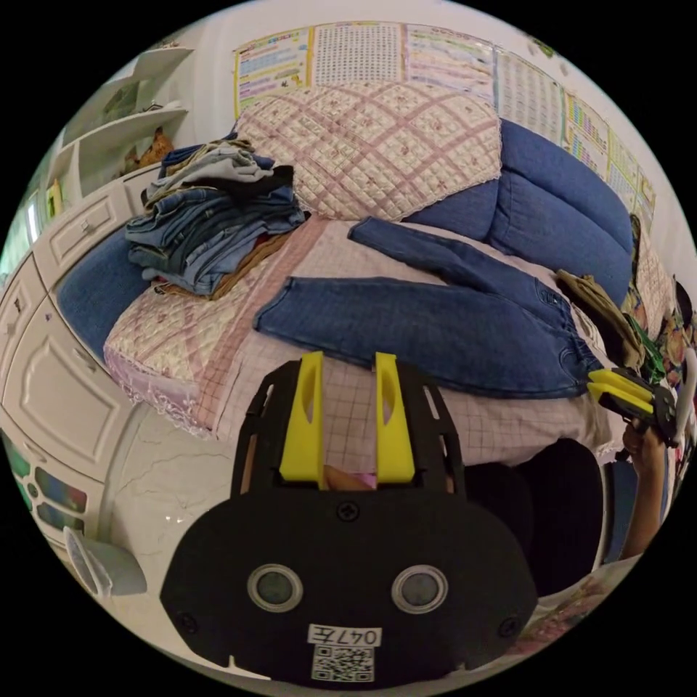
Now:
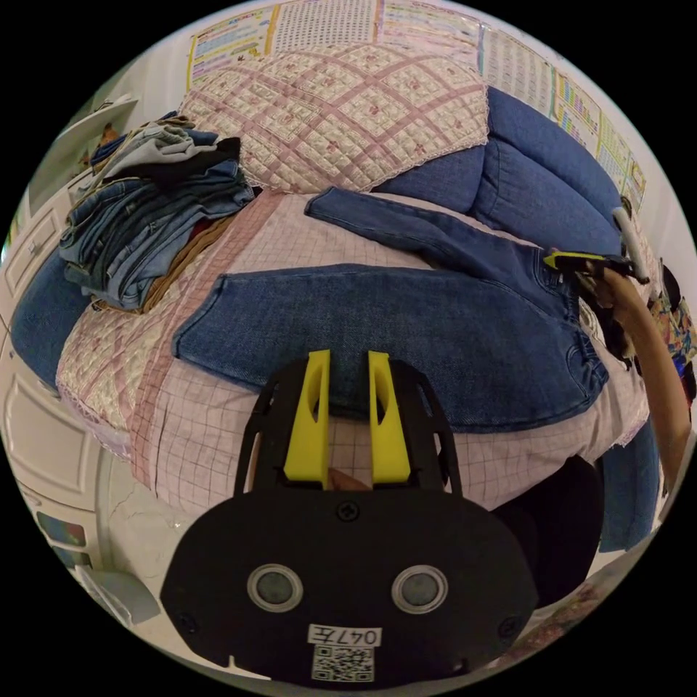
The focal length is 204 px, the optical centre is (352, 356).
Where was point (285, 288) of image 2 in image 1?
[339, 290]
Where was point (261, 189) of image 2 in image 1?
[310, 214]
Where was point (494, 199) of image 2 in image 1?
[507, 227]
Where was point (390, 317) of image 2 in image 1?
[413, 314]
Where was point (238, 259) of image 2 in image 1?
[298, 267]
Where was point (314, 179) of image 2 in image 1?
[354, 209]
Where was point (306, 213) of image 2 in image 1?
[349, 237]
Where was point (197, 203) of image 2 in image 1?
[261, 219]
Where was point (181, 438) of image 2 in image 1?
[254, 382]
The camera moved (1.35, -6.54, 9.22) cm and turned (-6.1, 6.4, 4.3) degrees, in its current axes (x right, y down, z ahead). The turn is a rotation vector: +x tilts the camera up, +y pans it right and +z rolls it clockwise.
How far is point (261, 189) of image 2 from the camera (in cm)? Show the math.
Match in image 1: (310, 214)
Lens distortion: too large to triangulate
Depth by eye ~ 45.2 cm
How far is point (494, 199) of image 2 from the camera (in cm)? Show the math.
Match in image 1: (507, 227)
Lens distortion: too large to triangulate
Depth by eye ~ 44.5 cm
